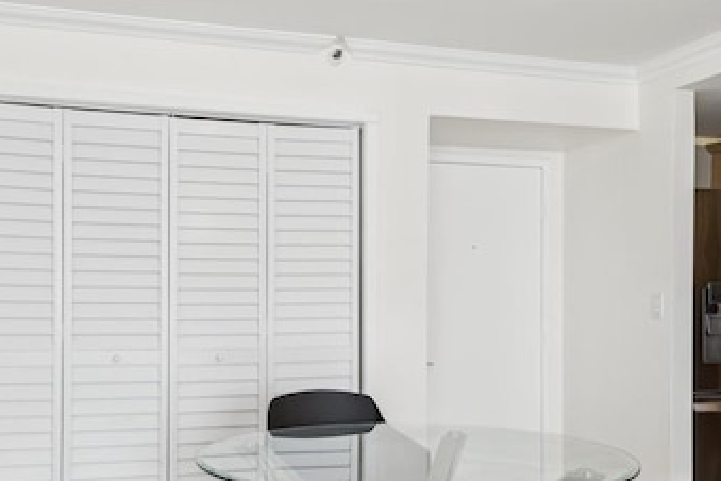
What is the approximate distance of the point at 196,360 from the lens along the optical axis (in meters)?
3.86

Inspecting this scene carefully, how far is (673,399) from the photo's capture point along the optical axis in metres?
4.21

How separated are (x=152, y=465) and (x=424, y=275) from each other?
1.49 meters

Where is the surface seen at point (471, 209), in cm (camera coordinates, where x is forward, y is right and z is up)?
(505, 61, 17)

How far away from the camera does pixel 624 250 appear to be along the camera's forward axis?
4.64 metres

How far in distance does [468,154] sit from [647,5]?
1.60m

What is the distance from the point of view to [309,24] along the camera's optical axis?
3856mm

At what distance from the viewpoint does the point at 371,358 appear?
13.4 ft

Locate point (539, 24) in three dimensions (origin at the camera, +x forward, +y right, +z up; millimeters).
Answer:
(3872, 748, 900)

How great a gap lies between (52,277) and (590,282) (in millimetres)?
2798

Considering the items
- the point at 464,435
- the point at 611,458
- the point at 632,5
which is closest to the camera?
the point at 611,458

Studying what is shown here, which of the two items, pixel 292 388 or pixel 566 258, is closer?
pixel 292 388

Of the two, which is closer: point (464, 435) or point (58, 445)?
point (464, 435)

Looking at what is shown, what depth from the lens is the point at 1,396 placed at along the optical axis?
3557 mm

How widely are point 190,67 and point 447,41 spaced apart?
115 cm

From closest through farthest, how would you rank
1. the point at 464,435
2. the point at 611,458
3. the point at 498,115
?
the point at 611,458 < the point at 464,435 < the point at 498,115

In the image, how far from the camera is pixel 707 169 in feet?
19.5

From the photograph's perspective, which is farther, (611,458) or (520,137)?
(520,137)

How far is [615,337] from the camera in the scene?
4658 millimetres

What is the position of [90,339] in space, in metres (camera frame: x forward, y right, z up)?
(3.70, -1.13, -0.41)

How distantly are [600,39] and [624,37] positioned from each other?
98 millimetres

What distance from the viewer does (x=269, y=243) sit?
4.01 meters

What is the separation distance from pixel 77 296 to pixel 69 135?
67 centimetres
